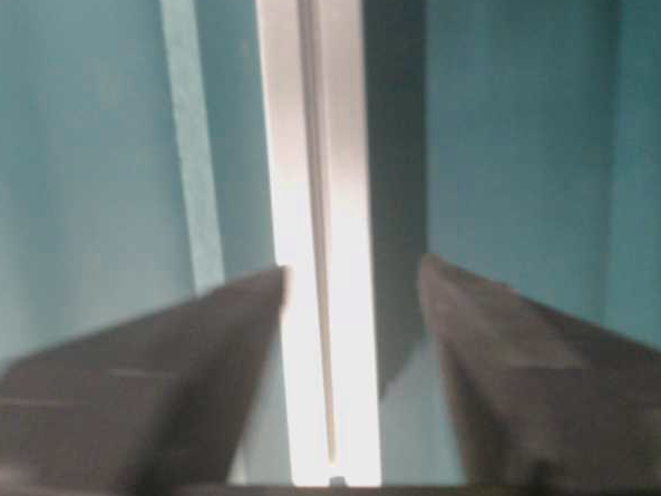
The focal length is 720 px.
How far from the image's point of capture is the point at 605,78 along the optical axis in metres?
0.252

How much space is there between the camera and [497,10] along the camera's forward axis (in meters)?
0.247

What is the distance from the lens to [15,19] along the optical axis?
9.87 inches

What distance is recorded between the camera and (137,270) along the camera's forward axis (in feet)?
0.899

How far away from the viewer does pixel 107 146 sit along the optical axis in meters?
0.263

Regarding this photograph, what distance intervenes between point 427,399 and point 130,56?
169 millimetres

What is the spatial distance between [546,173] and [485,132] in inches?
1.06

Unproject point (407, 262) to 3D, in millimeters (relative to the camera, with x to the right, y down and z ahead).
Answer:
(29, 5, 271)

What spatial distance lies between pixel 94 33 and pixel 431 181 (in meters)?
0.129

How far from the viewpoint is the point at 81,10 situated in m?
0.250

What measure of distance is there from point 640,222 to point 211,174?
0.512 ft

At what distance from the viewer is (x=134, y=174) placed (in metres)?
0.265

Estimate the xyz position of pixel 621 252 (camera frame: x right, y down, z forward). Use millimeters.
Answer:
(107, 2, 266)

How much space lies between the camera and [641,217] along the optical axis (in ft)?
0.860

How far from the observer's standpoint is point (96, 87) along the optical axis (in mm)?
258

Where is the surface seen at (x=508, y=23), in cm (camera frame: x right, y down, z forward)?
(6.1, -7.6, 24.8)

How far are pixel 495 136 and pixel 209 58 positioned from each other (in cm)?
10.4

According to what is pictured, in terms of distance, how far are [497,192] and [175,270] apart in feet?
0.403
